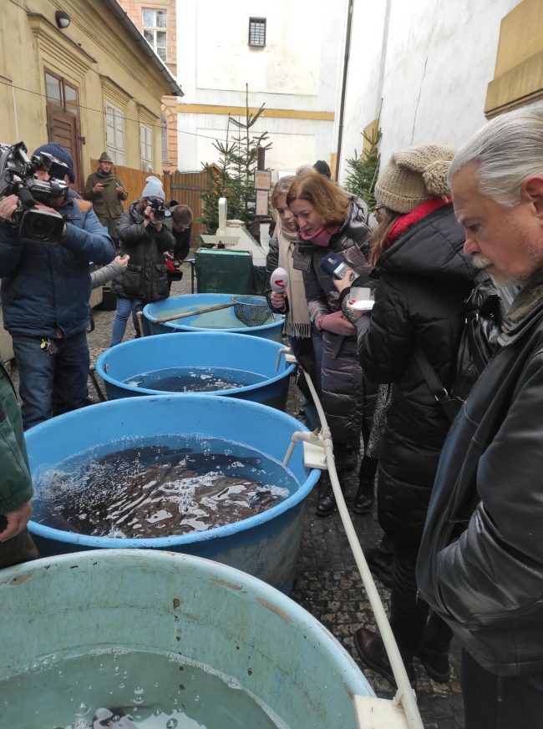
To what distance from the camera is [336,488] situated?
1.89m

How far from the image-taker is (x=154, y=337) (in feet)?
15.5

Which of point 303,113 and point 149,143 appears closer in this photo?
point 149,143

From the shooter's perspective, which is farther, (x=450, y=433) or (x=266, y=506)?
(x=266, y=506)

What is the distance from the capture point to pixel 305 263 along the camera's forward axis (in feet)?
10.1

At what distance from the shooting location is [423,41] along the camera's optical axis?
746 cm

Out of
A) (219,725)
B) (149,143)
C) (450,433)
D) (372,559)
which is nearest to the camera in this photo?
(450,433)

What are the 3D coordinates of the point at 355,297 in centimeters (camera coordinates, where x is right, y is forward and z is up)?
(38, 228, 31)

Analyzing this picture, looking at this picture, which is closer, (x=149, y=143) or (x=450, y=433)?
(x=450, y=433)

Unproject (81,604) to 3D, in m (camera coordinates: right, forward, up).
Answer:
(-0.63, 1.67, -0.80)

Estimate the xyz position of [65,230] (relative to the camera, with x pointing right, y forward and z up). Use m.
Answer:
(-1.28, 3.09, 0.83)

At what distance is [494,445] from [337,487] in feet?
3.50

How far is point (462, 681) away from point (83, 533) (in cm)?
187

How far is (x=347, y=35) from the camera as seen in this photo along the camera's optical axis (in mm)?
14398

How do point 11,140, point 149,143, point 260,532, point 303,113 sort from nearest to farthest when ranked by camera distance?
1. point 260,532
2. point 11,140
3. point 149,143
4. point 303,113

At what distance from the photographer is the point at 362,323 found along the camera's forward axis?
2.04m

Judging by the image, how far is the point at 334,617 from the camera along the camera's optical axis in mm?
2414

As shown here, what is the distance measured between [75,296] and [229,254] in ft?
13.7

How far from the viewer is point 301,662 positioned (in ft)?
4.71

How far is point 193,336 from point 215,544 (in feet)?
10.5

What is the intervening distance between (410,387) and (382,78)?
34.6ft

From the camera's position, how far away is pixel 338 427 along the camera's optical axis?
3.09 metres

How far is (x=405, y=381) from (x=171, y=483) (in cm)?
170
